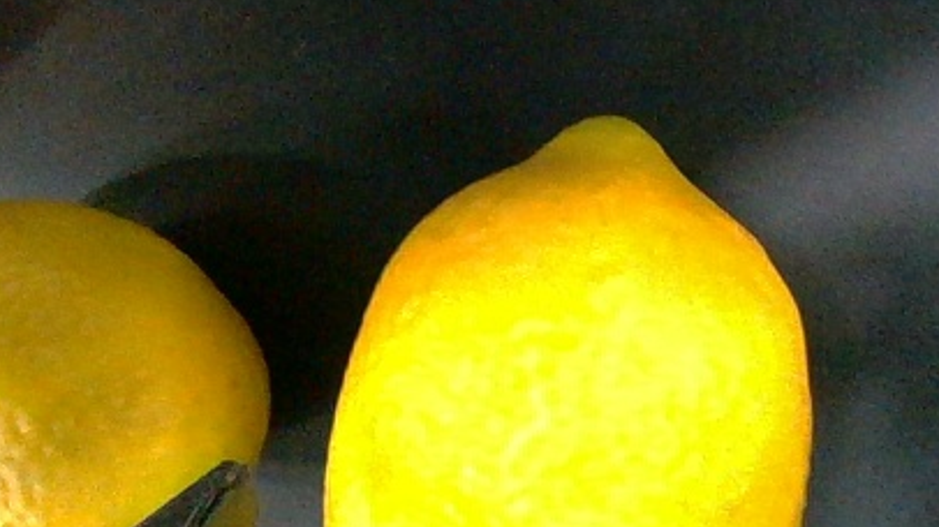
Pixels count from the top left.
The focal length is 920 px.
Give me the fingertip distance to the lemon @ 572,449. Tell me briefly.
The gap between the jaw tips and the lemon @ 572,449 is about 1.0 cm.
